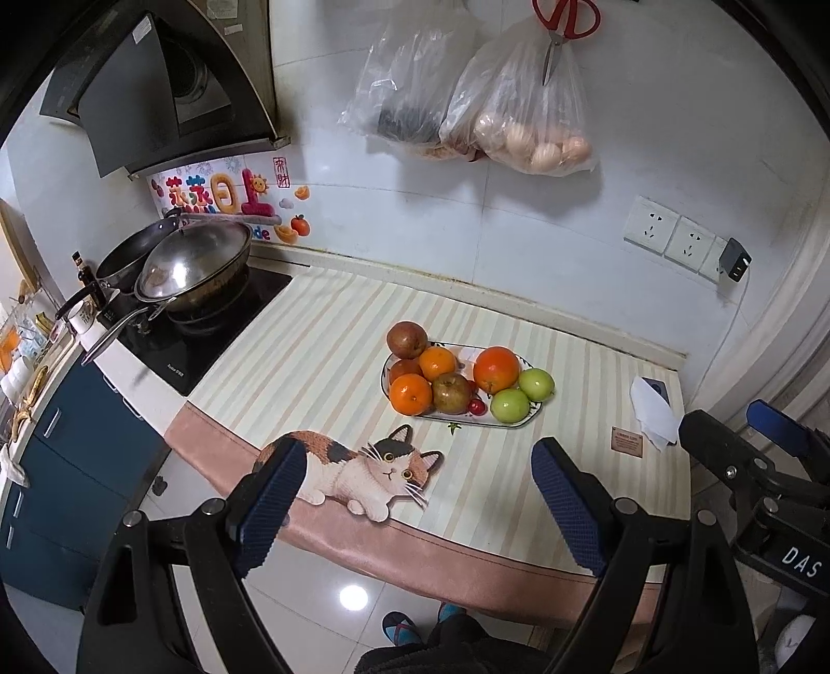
Input: If the white tissue at 658,422 were pushed directly away from the brown apple at 451,389, would it move to the left or right in the image?
Output: Right
Input: From the camera's view, does putting your hand on the right side of the brown apple at 451,389 and pushing move the brown apple at 451,389 toward the white tissue at 658,422?
Output: No
